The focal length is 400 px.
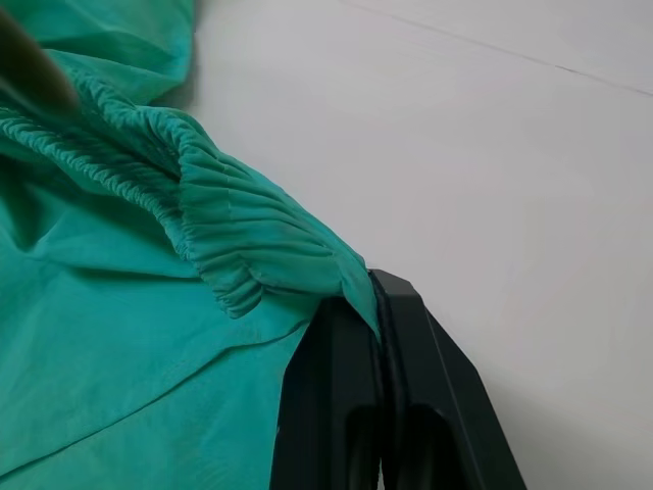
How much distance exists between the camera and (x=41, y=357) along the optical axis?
0.454 feet

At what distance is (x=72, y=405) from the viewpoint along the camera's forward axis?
0.425ft

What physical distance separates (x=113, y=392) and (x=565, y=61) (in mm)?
308

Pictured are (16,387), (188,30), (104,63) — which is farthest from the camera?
(188,30)

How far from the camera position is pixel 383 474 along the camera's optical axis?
0.207 feet

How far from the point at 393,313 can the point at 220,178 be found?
0.042 m

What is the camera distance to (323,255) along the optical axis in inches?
3.04

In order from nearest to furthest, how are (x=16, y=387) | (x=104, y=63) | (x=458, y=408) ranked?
(x=458, y=408), (x=16, y=387), (x=104, y=63)

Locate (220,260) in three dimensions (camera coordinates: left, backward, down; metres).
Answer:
(0.020, -0.078, 0.003)

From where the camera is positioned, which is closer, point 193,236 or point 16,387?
point 193,236

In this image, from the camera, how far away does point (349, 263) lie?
0.078 meters

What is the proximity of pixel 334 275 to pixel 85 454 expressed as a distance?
10.6cm

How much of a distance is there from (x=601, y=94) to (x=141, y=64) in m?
0.271

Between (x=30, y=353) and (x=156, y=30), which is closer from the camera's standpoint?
(x=30, y=353)

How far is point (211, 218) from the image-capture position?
0.079 m

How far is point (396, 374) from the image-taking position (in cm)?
6.2

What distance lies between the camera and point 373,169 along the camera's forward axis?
0.212 m

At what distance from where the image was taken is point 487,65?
10.11 inches

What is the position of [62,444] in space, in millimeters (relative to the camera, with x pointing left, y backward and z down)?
(81, -125, 62)

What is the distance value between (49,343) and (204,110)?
0.150 m

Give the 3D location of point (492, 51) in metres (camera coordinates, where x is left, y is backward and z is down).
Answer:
(-0.113, -0.264, -0.128)

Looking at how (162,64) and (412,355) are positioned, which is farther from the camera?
(162,64)

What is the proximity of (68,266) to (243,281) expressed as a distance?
10.4 centimetres
